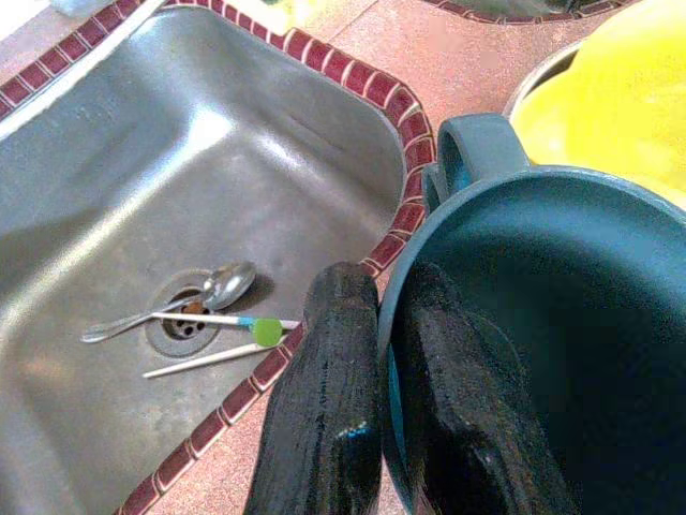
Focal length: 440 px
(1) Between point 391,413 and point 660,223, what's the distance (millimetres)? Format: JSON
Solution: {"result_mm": 59}
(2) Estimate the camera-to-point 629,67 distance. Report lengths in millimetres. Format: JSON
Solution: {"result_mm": 159}
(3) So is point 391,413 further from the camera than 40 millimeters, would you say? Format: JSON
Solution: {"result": true}
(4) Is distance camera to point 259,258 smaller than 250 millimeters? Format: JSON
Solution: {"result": false}
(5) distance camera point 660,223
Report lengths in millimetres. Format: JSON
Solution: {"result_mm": 77}
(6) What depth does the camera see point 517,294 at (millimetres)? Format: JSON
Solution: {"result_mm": 113}
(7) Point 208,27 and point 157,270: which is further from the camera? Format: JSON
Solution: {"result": "point 157,270"}
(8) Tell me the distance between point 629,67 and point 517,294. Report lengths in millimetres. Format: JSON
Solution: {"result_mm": 110}
